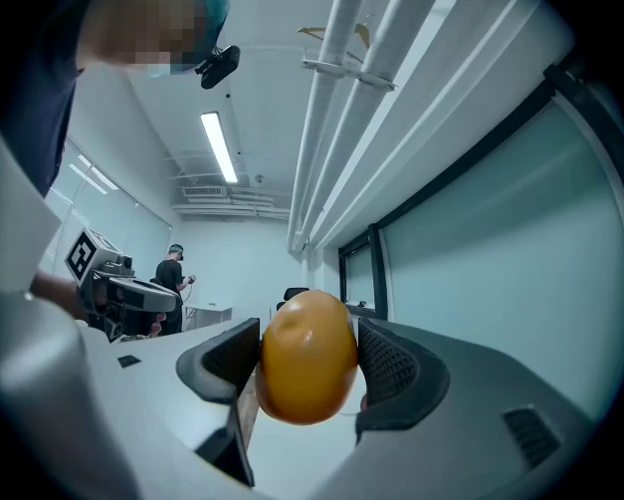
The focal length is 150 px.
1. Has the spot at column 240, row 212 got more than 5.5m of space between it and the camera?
no
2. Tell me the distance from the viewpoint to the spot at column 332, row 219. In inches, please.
approximately 74.0in
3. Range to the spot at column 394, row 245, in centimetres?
approximately 127.3cm
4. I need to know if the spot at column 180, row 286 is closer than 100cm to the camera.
no
